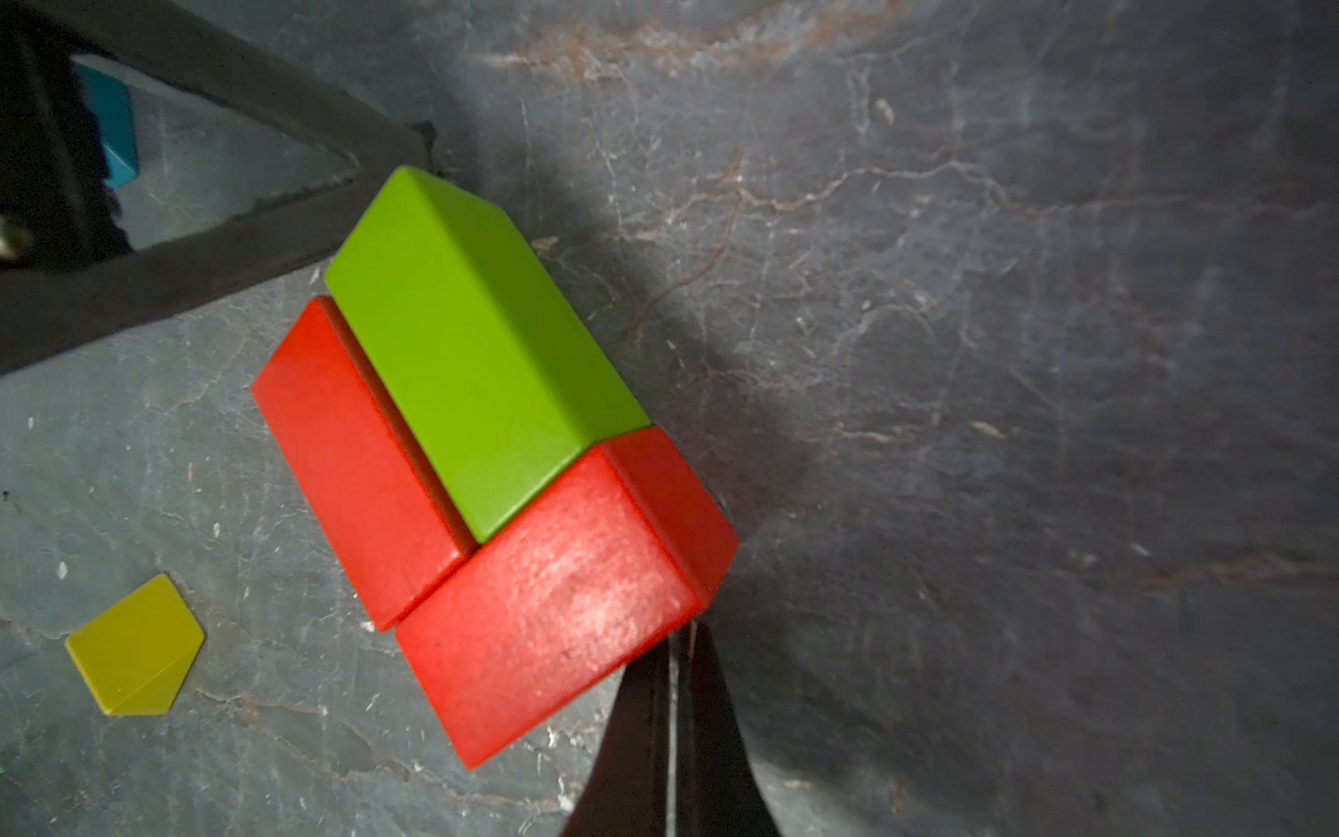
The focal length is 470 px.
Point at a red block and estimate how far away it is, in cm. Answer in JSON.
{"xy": [607, 565], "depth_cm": 7.5}
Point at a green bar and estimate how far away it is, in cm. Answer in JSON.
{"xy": [509, 390], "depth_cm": 8.0}
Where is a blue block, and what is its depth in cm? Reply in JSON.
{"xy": [104, 91], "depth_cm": 15.8}
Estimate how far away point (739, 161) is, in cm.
9.6
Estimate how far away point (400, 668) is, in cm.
13.3
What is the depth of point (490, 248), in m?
0.09
